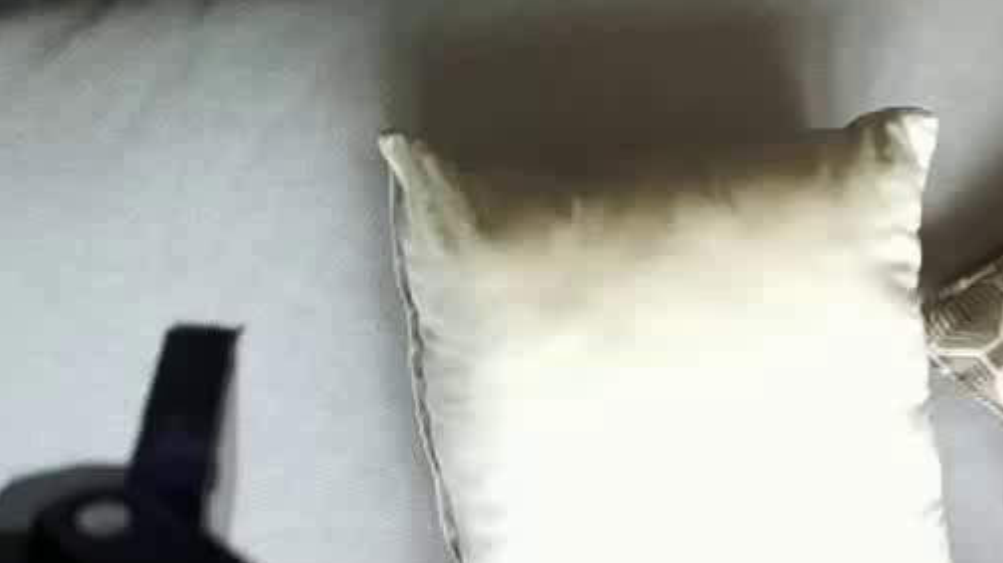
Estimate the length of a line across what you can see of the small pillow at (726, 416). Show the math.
True size ~ 24.7 cm
Endpoints: (423, 439), (929, 402)
Size in the image = sqrt((929 - 423)**2 + (439 - 402)**2) = 507 px
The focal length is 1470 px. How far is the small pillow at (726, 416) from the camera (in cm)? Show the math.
Depth = focal length * true size / size in the image = 1470 * 24.7 / 507 = 71.6 cm
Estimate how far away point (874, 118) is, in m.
0.717
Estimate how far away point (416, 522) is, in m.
0.854
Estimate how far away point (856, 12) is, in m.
0.804
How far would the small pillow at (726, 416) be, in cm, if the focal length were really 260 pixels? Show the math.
Depth = focal length * true size / size in the image = 260 * 24.7 / 507 = 12.7 cm
